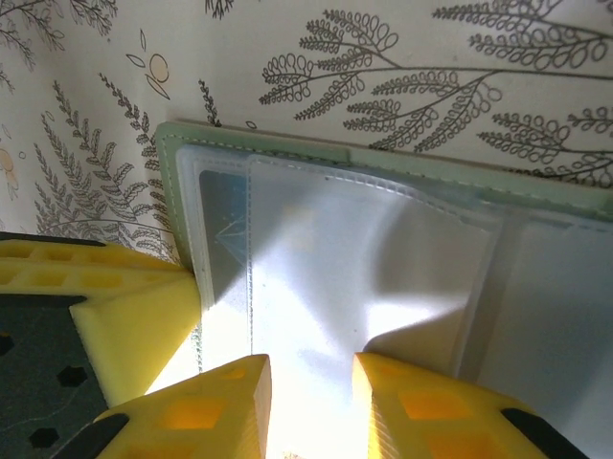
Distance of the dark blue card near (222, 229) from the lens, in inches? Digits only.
4.1

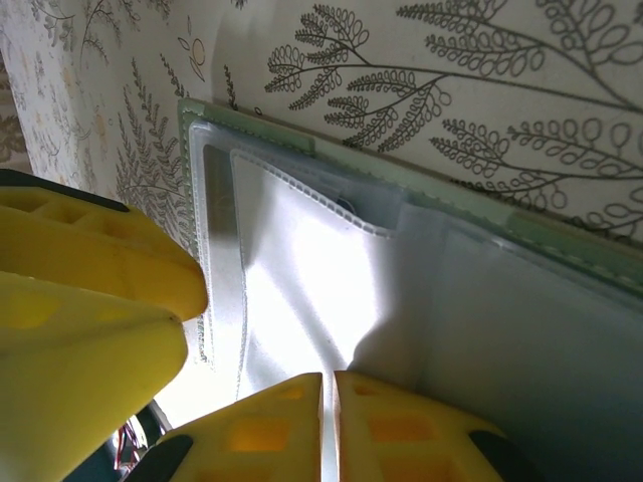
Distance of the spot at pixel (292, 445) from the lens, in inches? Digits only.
2.4

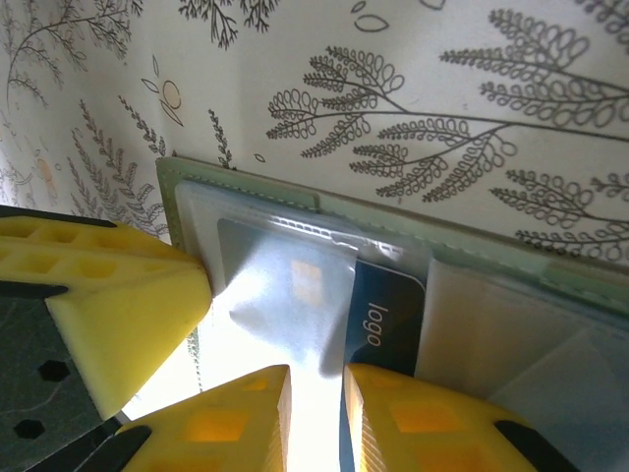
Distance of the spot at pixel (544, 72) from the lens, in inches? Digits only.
2.0

